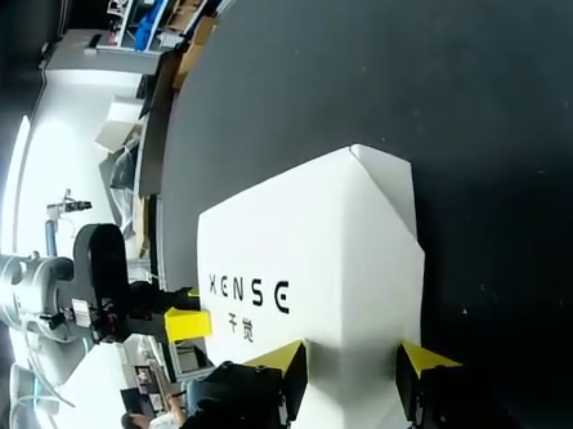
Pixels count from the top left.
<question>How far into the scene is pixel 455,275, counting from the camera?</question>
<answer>101 millimetres</answer>
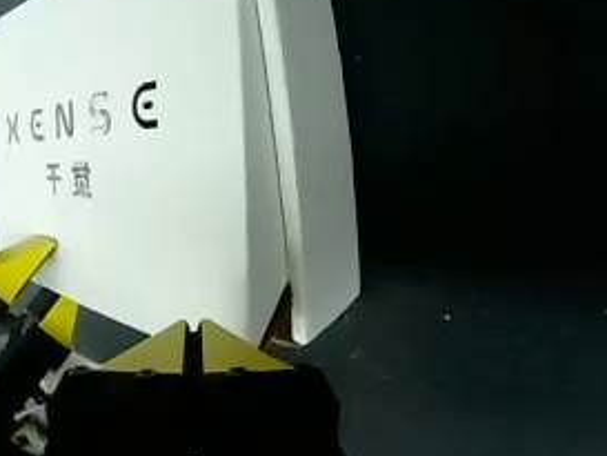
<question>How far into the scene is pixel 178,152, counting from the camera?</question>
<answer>141 millimetres</answer>
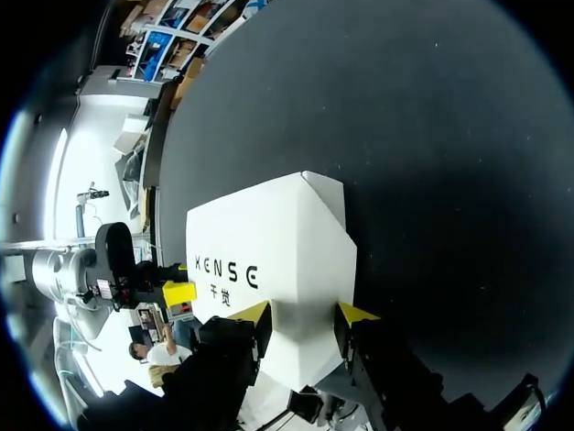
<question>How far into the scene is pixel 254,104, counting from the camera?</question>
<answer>211 millimetres</answer>
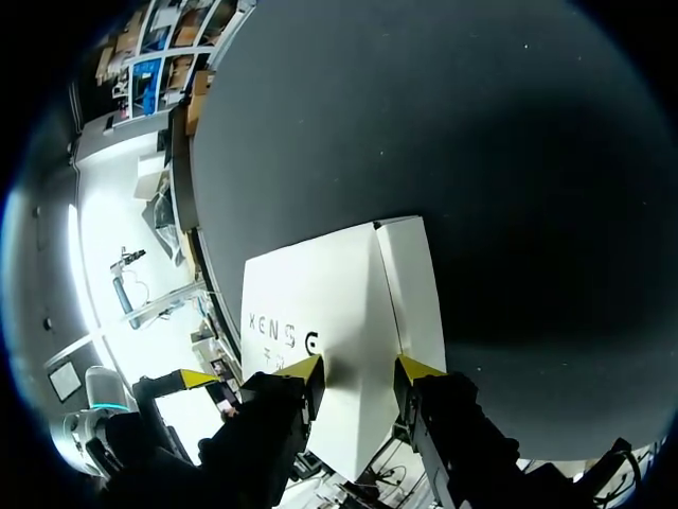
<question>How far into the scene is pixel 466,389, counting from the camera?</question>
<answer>65 millimetres</answer>
